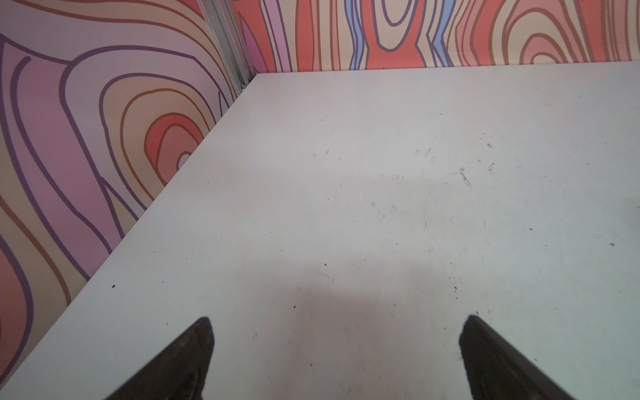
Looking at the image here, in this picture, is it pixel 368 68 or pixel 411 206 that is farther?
pixel 368 68

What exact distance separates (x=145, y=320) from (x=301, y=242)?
12.5 cm

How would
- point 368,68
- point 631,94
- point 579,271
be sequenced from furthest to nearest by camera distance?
point 368,68 > point 631,94 > point 579,271

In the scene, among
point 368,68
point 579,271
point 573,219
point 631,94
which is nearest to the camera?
point 579,271

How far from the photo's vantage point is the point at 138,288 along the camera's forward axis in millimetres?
213

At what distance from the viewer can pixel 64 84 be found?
0.25 metres

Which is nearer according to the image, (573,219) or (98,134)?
(573,219)

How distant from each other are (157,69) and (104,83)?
7.0 cm

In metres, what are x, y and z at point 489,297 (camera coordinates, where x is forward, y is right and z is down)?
(0.158, 0.111, 0.059)

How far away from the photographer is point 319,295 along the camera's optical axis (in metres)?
0.18

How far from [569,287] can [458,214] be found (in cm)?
7.8

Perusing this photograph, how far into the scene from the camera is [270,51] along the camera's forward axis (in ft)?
1.45

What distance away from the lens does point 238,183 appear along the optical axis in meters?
0.27

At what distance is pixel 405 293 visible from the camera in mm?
170

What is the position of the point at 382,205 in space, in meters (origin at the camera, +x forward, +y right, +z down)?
(0.219, 0.057, 0.004)

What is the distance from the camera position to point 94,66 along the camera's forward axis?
270mm

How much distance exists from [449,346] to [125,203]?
0.36 meters

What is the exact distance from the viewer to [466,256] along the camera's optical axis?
17.7 cm

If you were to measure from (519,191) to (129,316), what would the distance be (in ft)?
1.07

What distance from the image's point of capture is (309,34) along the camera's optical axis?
40.4 cm

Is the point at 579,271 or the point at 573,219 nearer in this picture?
the point at 579,271

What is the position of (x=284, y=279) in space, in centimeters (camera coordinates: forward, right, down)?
(19.4, -2.6, 5.6)

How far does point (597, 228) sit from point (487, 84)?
0.21 metres
